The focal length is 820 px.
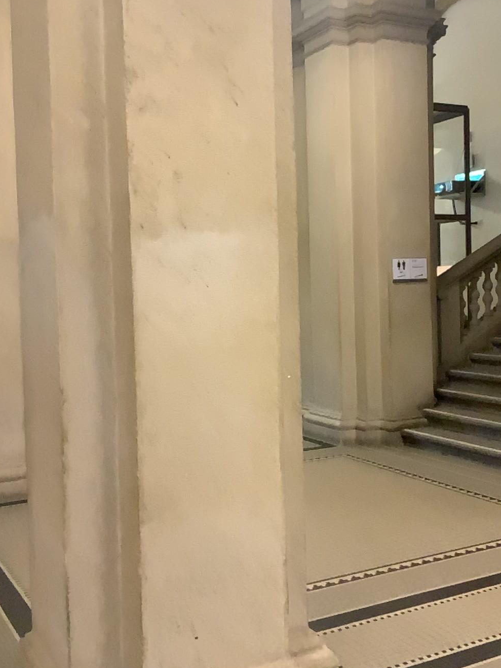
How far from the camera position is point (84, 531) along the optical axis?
277 centimetres

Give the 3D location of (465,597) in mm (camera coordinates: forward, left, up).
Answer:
(4005, -1045, -1274)

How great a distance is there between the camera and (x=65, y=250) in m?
2.69

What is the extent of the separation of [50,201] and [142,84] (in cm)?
48

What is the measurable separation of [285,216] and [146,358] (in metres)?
0.74

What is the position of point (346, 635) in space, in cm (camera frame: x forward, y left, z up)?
(363, -42, -131)

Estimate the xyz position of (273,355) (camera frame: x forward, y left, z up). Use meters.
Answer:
(2.92, -0.08, -0.07)

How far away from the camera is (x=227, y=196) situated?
2.72 metres

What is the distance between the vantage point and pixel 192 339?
2703 millimetres

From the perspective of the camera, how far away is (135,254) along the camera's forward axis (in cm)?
262

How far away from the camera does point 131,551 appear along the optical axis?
9.09 feet

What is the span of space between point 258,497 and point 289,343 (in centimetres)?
57

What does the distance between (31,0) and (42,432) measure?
1406 mm

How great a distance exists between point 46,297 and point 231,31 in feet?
3.53

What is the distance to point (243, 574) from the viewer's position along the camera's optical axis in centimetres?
281

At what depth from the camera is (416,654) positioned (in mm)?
3429

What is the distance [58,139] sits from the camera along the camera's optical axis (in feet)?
8.77

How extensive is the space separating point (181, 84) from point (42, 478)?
4.50ft
